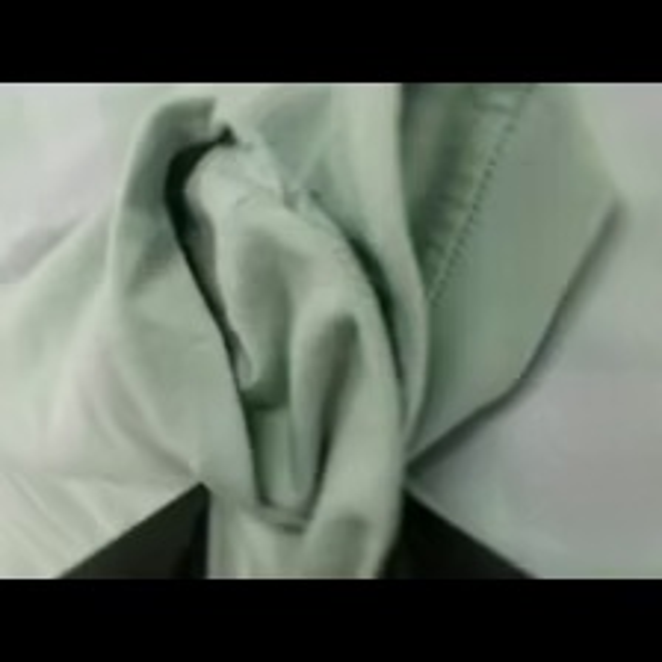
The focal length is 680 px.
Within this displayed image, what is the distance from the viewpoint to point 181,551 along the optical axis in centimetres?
15.1

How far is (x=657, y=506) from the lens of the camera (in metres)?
0.13
